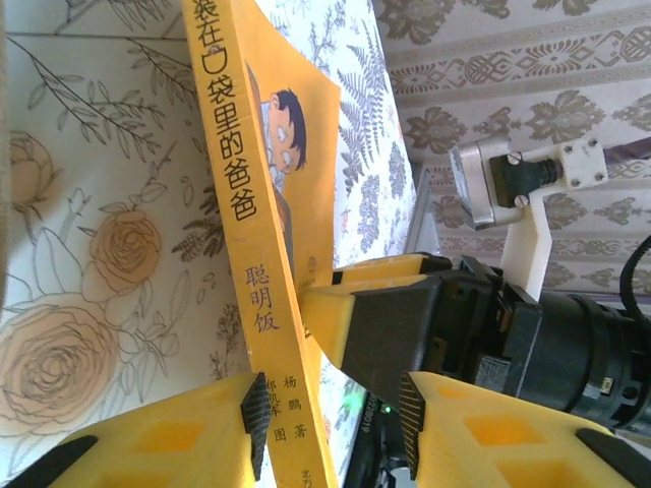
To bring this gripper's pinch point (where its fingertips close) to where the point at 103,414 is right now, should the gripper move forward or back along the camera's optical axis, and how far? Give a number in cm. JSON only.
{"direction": "forward", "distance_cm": 3.4}

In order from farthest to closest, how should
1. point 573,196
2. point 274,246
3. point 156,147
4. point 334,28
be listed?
point 573,196
point 334,28
point 156,147
point 274,246

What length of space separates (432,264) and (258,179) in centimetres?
14.1

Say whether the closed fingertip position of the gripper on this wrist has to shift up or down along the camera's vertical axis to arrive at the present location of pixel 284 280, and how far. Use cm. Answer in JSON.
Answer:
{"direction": "up", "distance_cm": 2.5}

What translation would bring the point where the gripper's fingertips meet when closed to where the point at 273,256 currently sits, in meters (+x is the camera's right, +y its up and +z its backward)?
(-0.016, 0.031, -0.008)

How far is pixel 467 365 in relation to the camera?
16.5cm

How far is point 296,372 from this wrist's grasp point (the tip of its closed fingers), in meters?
0.014

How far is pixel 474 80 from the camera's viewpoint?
0.404 m

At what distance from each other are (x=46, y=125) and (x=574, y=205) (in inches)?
21.86

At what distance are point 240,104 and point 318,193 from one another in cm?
12.0

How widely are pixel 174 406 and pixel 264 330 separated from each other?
0.032 meters

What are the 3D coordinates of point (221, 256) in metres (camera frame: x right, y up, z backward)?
(-0.048, -0.005, -0.177)

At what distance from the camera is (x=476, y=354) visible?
0.160m

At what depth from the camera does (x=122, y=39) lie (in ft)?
0.428

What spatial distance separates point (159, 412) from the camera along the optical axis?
0.072 meters

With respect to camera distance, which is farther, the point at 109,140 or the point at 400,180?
the point at 400,180

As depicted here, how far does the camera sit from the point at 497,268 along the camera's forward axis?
0.636ft

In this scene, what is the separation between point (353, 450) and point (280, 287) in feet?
0.909

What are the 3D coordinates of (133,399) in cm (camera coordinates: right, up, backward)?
(-6.9, -5.4, -13.8)

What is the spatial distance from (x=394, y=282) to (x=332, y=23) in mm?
191

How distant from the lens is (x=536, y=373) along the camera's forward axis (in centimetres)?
17.1

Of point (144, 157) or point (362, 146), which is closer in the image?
point (144, 157)

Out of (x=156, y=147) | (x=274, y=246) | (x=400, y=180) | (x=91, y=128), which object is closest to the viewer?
(x=274, y=246)

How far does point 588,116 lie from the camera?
1.293 ft

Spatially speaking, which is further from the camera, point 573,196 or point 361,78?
point 573,196

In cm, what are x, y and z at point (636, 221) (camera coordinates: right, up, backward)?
(38.3, 2.9, -48.8)

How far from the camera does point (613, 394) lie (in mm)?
168
